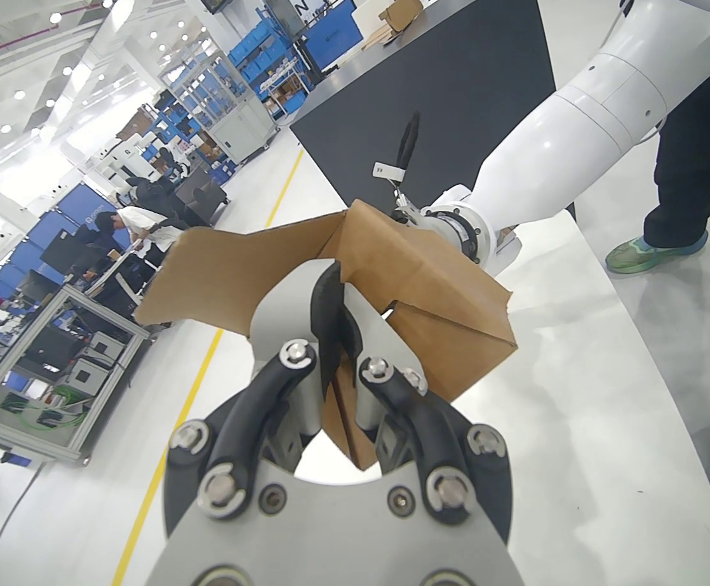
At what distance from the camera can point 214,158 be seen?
5.426 m

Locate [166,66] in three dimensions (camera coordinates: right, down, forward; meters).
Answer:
(-3.510, -4.231, 5.173)

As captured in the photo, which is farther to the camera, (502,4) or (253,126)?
(253,126)

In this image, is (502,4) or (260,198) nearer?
(502,4)

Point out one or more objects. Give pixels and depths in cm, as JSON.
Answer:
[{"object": "cardboard", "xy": [424, 280], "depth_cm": 11.8}]

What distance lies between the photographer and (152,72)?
5295 mm

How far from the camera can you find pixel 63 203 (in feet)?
14.269

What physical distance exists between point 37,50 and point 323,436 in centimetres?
767.0

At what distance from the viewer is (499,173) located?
0.290 metres

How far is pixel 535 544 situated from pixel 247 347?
1.824 metres

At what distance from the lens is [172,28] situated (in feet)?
16.700

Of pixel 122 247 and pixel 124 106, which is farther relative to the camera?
pixel 124 106

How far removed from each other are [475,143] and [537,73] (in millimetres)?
224

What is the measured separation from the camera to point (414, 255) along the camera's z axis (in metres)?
0.122

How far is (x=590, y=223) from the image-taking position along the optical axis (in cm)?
120.7

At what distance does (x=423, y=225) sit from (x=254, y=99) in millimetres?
6212

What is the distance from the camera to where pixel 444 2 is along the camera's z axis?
34.13 inches

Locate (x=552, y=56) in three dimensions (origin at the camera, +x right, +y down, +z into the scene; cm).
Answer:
(144.0, -171.6, 211.8)
